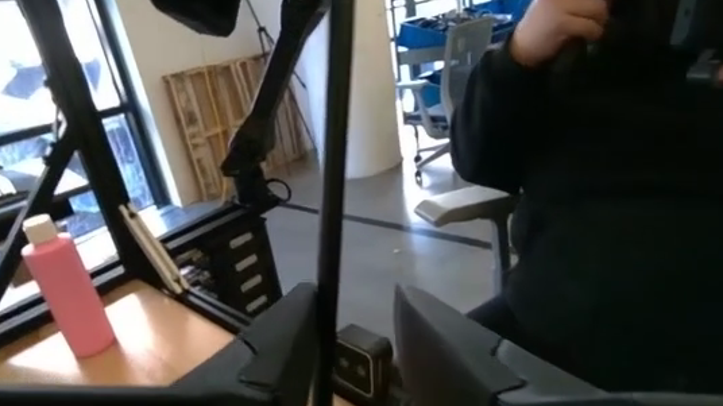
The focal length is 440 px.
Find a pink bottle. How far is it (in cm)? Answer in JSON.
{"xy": [53, 259], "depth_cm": 45.0}
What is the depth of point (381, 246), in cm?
242.3
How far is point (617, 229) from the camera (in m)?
0.496
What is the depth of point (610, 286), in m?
0.501
